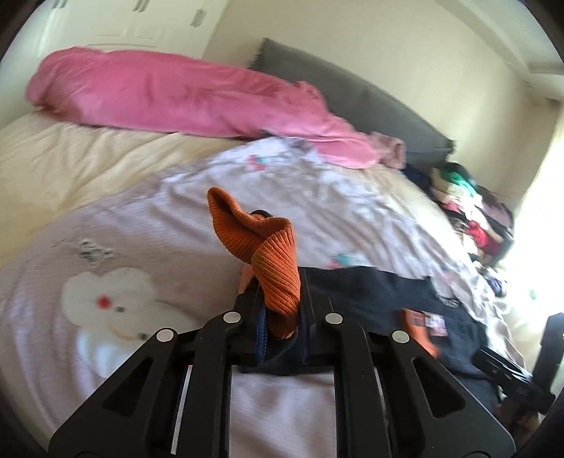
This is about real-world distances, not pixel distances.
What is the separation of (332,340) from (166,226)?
0.237m

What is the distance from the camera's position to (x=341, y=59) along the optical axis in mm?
1655

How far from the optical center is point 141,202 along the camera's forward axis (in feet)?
0.814

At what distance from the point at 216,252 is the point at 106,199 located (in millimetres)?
181

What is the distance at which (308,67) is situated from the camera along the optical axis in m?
1.628

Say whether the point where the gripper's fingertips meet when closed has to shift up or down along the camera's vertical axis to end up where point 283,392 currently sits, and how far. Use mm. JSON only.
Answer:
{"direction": "down", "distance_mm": 106}

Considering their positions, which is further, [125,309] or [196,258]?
[196,258]

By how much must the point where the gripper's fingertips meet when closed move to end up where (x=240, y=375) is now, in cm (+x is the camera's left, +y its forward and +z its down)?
(3.3, 1.4, 8.8)

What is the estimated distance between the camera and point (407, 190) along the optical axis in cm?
119.7

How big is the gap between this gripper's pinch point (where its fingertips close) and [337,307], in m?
0.139

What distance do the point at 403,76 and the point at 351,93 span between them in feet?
2.228

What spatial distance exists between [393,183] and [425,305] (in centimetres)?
96.9

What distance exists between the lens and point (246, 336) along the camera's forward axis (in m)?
0.067

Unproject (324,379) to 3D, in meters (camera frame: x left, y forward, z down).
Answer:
(-0.040, 0.163, 0.145)

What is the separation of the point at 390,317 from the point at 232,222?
0.855ft

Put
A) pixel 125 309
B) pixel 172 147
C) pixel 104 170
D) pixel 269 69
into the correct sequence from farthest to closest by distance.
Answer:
pixel 269 69, pixel 172 147, pixel 104 170, pixel 125 309

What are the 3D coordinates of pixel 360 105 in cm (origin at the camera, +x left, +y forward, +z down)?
(-71.7, 167.6, -109.4)

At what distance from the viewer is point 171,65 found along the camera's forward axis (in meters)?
0.588

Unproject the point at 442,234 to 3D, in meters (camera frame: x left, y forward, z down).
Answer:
(-0.803, 0.867, 0.047)

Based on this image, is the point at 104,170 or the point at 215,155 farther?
the point at 215,155

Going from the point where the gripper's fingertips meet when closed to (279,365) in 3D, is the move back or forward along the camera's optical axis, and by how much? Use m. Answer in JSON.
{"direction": "forward", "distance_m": 0.030}

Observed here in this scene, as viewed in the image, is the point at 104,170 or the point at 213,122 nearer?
the point at 104,170

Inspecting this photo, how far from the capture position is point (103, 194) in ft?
0.759

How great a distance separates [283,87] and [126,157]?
0.809 metres

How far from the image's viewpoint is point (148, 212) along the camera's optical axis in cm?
24.1

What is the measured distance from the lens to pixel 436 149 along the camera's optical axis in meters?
1.626

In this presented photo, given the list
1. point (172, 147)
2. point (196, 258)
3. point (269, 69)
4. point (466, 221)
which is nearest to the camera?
point (196, 258)
